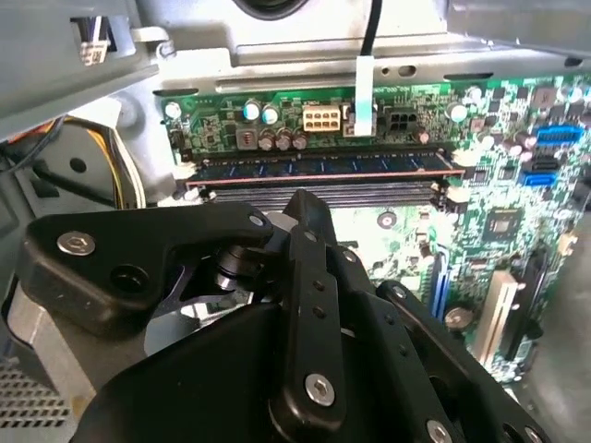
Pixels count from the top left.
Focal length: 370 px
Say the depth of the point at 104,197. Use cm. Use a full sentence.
The camera is separated from the point at 104,197 by 23.4 centimetres.
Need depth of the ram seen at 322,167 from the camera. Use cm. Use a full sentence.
Looking through the camera, the ram seen at 322,167 is about 18.3 centimetres away.
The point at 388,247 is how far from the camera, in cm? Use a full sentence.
The distance from the camera to the point at 388,247 is 23.8 centimetres.
